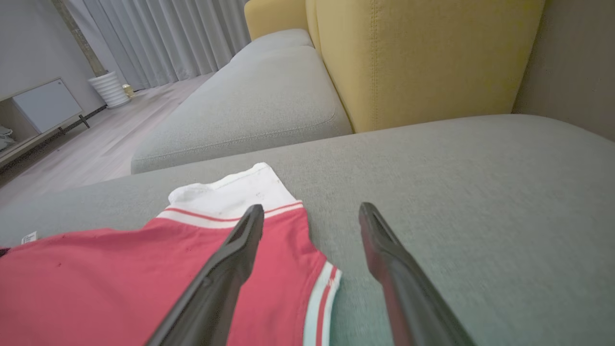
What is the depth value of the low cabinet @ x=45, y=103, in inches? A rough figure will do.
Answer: The depth is 75 in.
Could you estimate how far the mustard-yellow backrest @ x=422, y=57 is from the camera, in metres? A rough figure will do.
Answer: I'd estimate 0.39 m.
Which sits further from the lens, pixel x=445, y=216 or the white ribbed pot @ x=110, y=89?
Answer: My answer is the white ribbed pot @ x=110, y=89.
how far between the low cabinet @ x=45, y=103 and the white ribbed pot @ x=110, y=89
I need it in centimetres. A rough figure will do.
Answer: ~98 cm
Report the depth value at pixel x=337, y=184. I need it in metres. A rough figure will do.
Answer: I'd say 0.26 m.
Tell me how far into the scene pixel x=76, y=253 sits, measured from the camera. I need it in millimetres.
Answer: It's roughly 241 mm from the lens.
